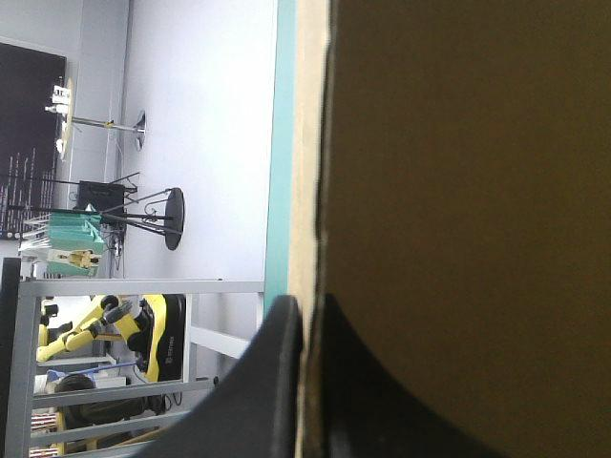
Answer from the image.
[request] Find the depth of pixel (225, 405). [metres] Return JSON.
[reply] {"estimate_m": 0.07}
[request] Where along the depth axis is pixel (164, 318), counting from the camera? [metres] Return JSON.
[reply] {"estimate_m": 3.23}
[request] For this image, determine the depth of pixel (50, 23). [metres] Return JSON.
[reply] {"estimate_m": 5.14}
[request] is pixel (47, 125) further away than 8.3m from cam
Return JSON.
[reply] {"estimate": false}
[request] Pixel (279, 422) nearer to the lens than pixel (80, 168)? Return JSON.
[reply] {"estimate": true}
[request] What's the range from the camera to pixel (85, 71)? [metres] Return JSON.
[reply] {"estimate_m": 5.33}
